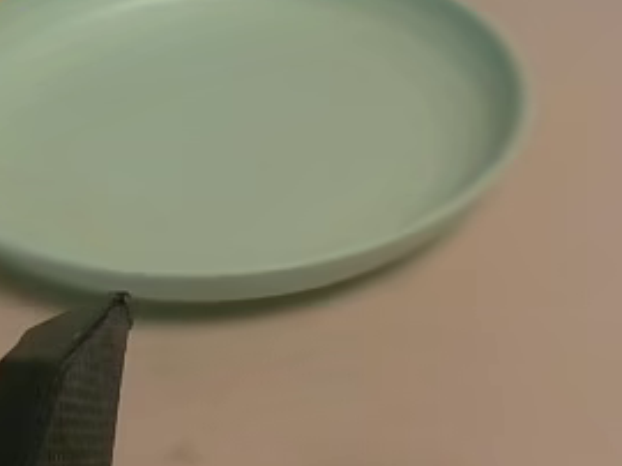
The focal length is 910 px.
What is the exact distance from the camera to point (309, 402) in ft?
0.69

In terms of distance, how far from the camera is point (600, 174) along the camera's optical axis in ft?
0.92

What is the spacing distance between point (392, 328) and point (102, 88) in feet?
0.45

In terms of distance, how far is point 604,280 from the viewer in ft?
0.80

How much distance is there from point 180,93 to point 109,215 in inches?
2.51

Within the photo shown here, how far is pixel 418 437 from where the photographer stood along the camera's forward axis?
20.5 centimetres

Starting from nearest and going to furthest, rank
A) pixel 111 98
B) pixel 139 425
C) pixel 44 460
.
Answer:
pixel 44 460 < pixel 139 425 < pixel 111 98

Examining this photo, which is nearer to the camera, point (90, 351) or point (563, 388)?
point (90, 351)

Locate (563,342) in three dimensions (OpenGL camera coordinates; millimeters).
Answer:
(64, -28, -228)

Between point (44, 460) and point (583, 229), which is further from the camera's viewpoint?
point (583, 229)

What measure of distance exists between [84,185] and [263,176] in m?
0.05

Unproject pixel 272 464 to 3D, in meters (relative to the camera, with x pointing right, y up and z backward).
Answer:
(-0.008, -0.051, -0.198)

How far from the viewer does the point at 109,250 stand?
0.24 meters

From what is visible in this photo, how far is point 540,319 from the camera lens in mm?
234

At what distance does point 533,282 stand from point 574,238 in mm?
23

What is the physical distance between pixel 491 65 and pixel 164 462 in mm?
166

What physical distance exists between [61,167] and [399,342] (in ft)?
0.38

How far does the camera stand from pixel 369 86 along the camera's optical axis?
1.004 feet

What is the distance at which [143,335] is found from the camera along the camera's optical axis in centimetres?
22.6

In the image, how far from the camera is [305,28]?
333mm

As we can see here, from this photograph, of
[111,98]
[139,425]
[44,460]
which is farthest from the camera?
[111,98]

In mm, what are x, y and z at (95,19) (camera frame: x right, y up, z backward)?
(-77, 76, -328)

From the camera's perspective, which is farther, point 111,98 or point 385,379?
point 111,98
